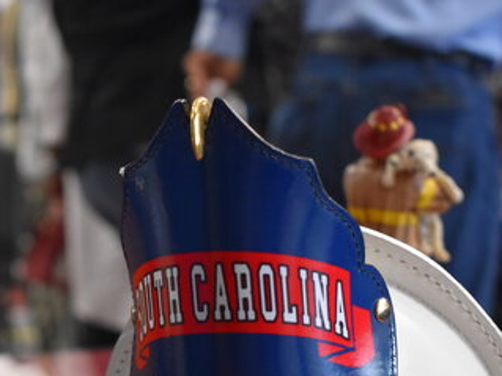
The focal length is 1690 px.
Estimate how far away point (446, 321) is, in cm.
54.9
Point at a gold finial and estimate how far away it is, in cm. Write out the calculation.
Position in the image: (199, 125)
Endpoints: (197, 159), (200, 96)
Apparent size = √((200 - 197)² + (159 - 96)²) = 63 px
Real size ≈ 1.8 cm
Depth = focal length · real size / apparent size = 1690 · 1.8 / 63 = 48.3 cm
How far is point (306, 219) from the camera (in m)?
0.503
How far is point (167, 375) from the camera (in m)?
0.515
